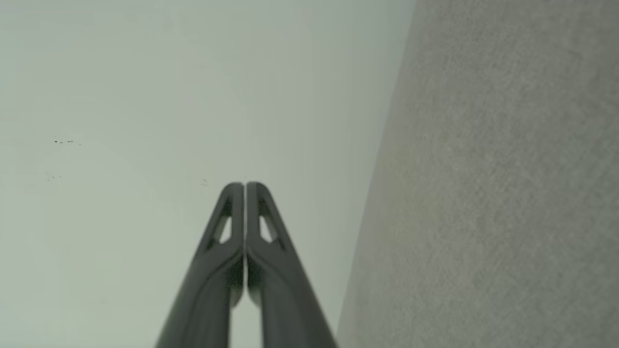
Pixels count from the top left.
Operator: Give me the range from the camera to the spot at pixel column 109, row 258.
Robot: 78.1 centimetres
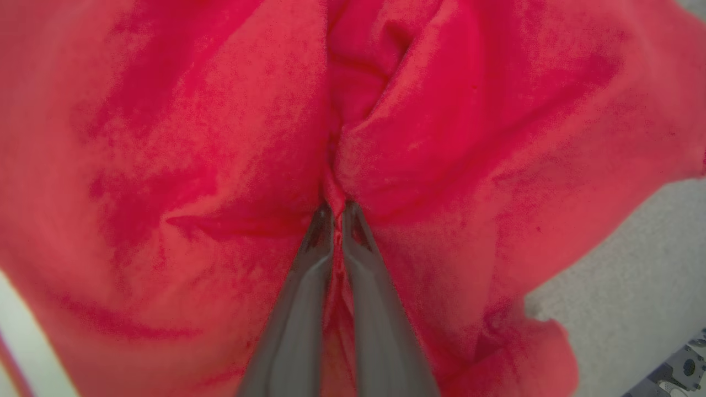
Operator: Give me the range from the camera to the spot at pixel column 624, row 312.
Robot: 12.1 centimetres
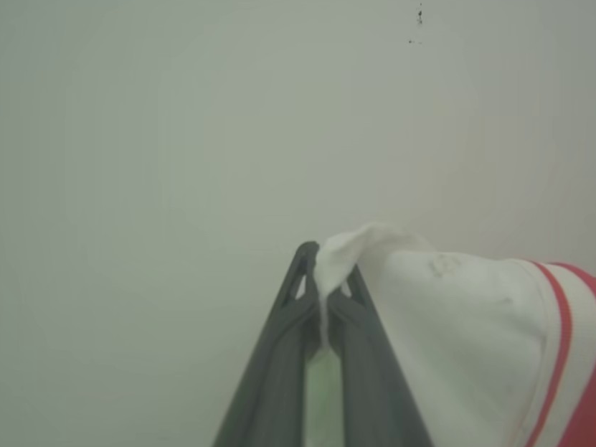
Operator: Give me the range from the camera to the spot at pixel column 494, row 62.
Robot: 31.8 centimetres
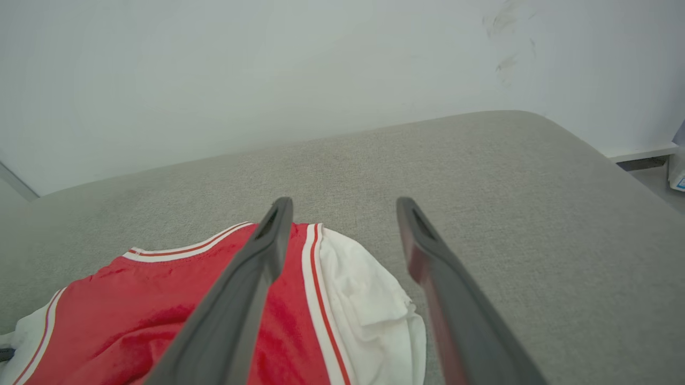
Operator: Give me the range from the camera to the spot at pixel column 132, row 302.
Robot: 23.7 centimetres
